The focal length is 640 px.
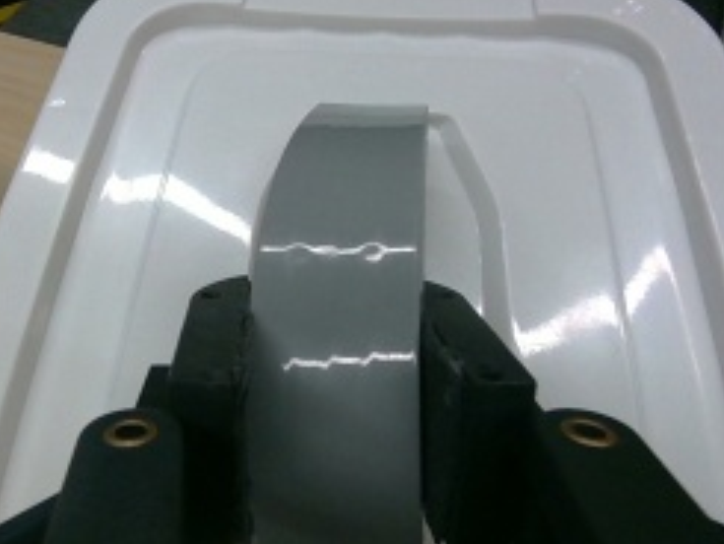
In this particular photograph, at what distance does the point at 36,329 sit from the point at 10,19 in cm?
160.3

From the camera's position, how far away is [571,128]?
17.9 cm

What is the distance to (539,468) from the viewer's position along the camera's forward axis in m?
0.072

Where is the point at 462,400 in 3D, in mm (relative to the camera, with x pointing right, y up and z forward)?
(11, -15, 76)

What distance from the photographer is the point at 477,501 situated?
79 millimetres

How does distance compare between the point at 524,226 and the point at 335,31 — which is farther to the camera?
the point at 335,31

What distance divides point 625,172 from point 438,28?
0.210 ft

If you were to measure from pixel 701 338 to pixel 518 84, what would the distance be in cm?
8.2

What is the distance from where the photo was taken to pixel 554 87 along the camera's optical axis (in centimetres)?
18.5

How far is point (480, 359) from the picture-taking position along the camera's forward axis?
0.267 ft

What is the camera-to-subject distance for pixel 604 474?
0.220ft

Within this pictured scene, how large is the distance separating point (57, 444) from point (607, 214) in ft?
0.452

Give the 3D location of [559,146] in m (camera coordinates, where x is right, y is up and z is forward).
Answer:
(0.050, 0.032, 0.176)

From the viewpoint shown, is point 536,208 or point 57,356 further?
point 536,208

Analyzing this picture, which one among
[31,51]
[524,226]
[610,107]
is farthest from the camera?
[31,51]

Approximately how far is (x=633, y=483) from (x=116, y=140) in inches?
5.82

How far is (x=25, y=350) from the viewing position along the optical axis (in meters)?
0.134

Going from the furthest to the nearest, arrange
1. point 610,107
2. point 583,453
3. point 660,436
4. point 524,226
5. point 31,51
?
point 31,51, point 610,107, point 524,226, point 660,436, point 583,453

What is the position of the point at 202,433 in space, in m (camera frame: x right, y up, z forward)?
(-0.018, -0.018, 0.071)

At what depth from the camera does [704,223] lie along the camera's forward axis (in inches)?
6.08

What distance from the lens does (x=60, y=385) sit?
13.1cm

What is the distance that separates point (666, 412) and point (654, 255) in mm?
42
